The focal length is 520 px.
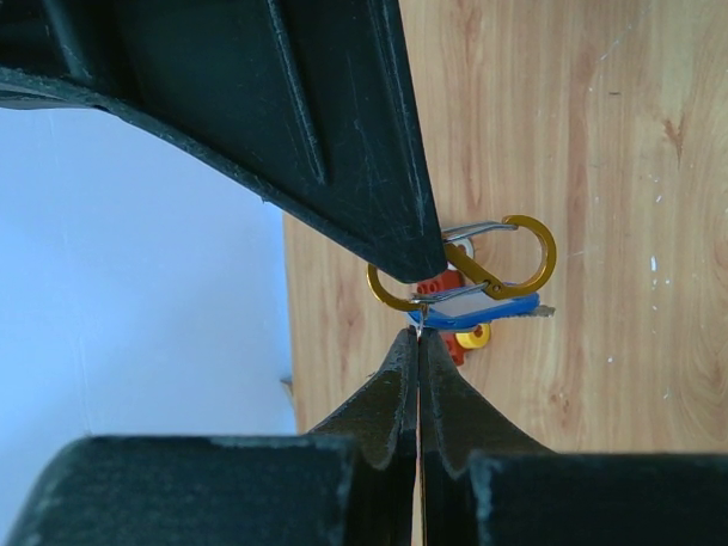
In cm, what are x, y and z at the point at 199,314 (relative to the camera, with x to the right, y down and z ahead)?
(-20.3, 5.2, 67.2)

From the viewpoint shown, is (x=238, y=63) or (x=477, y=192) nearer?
(x=238, y=63)

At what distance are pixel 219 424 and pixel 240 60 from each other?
2.155 feet

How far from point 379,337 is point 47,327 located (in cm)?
35.4

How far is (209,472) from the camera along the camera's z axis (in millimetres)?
34

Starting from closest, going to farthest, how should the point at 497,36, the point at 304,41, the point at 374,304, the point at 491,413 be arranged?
the point at 491,413
the point at 304,41
the point at 497,36
the point at 374,304

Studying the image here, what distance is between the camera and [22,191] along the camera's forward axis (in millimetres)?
564

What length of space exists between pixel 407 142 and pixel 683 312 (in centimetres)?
24.1

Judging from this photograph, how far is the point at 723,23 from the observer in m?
0.244

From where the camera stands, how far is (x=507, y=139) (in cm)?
37.0

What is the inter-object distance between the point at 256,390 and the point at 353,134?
651mm

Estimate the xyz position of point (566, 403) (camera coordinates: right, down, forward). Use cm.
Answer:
(14.4, 9.3, 35.3)

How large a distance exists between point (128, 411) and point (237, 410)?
0.430 feet

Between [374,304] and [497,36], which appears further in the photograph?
[374,304]

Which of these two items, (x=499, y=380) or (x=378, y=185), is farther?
(x=499, y=380)

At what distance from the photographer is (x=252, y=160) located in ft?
0.389

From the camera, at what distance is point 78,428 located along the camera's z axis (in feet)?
2.009

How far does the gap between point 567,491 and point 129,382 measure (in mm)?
679

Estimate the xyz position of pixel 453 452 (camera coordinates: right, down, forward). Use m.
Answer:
(0.012, 0.023, 0.066)

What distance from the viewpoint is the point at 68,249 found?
1.935 ft

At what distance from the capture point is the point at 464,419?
0.081 m

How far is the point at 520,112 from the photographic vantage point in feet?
1.172

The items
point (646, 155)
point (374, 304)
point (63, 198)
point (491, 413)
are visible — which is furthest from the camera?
point (63, 198)
